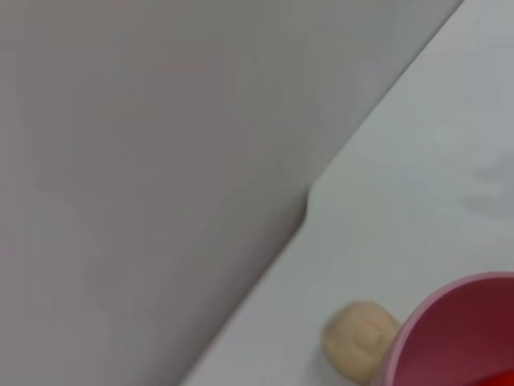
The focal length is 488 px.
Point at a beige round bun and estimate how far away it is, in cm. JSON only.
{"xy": [359, 336], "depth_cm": 34.7}
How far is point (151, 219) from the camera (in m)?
0.38
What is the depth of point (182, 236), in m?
0.41
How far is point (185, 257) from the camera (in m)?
0.42
